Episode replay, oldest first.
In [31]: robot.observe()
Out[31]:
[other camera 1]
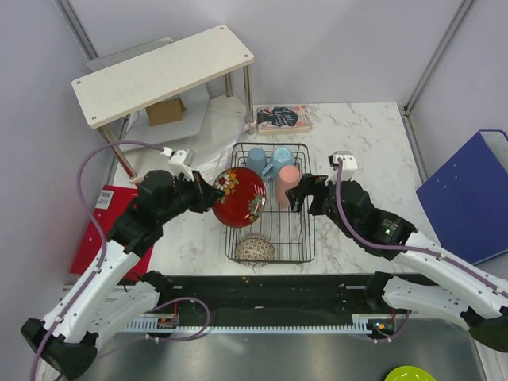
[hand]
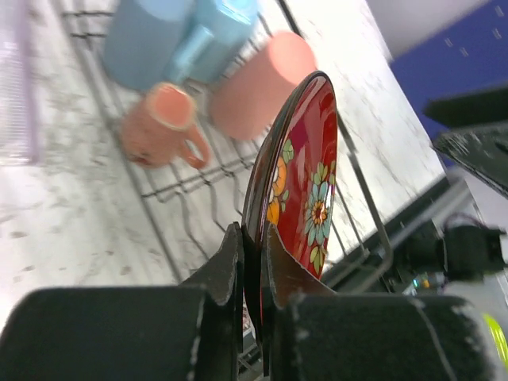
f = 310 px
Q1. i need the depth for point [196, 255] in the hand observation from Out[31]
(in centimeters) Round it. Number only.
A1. 37

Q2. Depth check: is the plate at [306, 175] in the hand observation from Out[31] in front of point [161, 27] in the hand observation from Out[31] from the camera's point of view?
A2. yes

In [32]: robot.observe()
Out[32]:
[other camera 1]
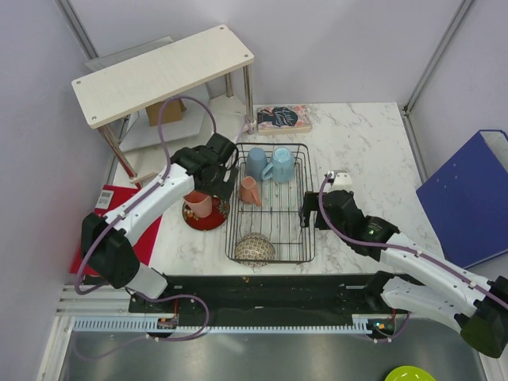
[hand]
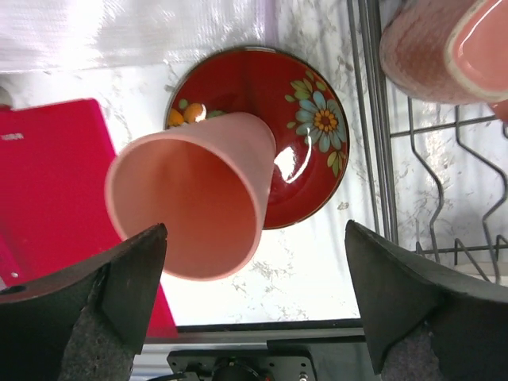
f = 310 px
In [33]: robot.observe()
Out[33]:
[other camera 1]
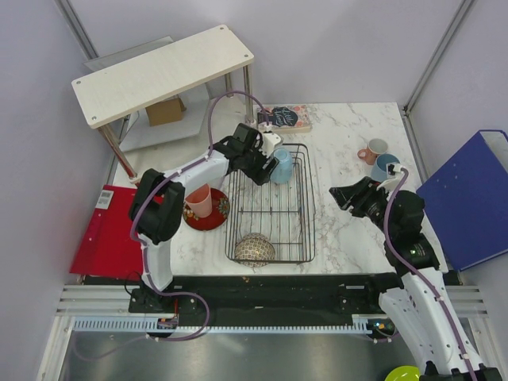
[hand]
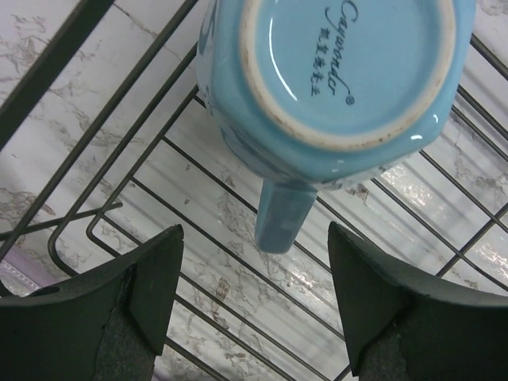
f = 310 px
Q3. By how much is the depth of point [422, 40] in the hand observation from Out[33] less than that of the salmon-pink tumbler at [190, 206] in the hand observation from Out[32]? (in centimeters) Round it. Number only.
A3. 15

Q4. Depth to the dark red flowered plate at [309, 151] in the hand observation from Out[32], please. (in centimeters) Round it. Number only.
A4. 26

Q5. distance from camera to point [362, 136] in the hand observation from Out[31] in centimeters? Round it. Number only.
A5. 58

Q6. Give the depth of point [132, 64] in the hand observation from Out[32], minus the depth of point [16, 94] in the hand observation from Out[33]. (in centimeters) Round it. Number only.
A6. 15

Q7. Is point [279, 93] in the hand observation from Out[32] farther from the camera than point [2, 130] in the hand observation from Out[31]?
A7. no

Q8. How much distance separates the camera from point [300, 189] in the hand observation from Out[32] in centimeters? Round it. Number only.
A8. 28

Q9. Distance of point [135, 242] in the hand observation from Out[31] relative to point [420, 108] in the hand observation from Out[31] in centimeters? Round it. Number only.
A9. 65

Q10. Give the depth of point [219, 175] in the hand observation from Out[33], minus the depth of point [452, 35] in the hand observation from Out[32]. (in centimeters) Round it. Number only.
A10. 8

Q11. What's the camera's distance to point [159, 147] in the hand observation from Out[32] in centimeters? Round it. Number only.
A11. 18

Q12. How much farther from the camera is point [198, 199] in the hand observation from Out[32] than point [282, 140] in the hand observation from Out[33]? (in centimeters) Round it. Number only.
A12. 15

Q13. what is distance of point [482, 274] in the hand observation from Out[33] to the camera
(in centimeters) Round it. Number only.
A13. 22

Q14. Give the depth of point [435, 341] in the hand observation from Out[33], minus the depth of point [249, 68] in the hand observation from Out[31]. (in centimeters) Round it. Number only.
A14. -27

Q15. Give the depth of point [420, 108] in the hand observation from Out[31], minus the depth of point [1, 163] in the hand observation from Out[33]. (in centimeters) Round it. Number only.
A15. 48

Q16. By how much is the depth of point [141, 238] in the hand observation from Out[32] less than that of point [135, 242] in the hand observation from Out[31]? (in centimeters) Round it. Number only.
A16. 22

